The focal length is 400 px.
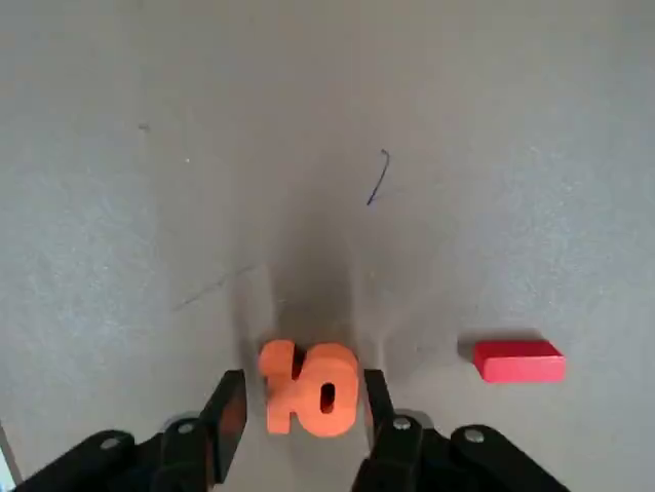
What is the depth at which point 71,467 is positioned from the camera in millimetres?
92

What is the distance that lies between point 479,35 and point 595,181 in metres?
0.069

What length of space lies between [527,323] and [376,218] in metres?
0.077

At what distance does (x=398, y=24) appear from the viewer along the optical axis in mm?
133

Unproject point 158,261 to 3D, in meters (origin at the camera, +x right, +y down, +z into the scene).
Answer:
(-0.066, 0.006, 0.156)

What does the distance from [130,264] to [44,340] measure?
0.053 meters

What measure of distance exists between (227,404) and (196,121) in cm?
9.7

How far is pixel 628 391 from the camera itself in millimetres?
171

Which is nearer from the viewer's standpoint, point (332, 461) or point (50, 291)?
point (50, 291)

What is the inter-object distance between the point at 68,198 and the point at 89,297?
4.0 centimetres

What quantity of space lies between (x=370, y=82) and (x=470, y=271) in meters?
0.081

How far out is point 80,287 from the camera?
0.159m

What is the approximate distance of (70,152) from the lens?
0.145 metres

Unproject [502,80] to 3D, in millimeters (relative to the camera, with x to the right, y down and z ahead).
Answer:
(61, -58, 137)

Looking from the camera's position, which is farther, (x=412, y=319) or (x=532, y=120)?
(x=412, y=319)

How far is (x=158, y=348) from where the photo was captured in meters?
0.166

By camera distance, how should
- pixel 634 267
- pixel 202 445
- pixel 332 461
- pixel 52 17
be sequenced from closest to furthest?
pixel 202 445
pixel 52 17
pixel 634 267
pixel 332 461

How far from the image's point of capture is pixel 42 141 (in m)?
0.144

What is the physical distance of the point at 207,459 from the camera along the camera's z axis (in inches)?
4.10

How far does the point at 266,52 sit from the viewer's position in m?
0.135

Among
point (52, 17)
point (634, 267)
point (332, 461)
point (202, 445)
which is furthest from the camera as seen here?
point (332, 461)

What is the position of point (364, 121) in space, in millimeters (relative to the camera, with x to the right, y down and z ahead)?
(13, -44, 141)
